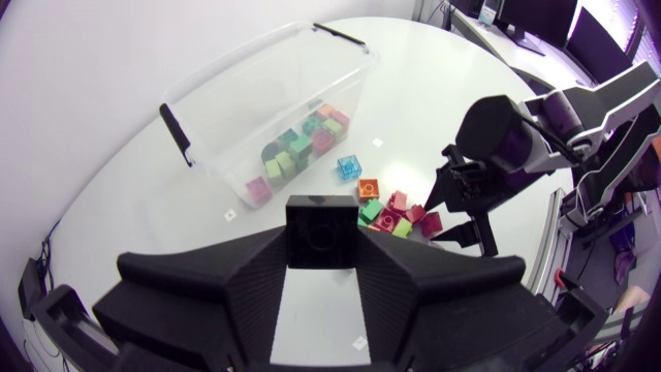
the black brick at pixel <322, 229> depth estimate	10.4 cm
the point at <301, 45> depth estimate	38.9 cm
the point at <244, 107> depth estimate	39.4 cm
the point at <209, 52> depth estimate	51.8 cm
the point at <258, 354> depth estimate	5.6 cm
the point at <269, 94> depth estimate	41.7 cm
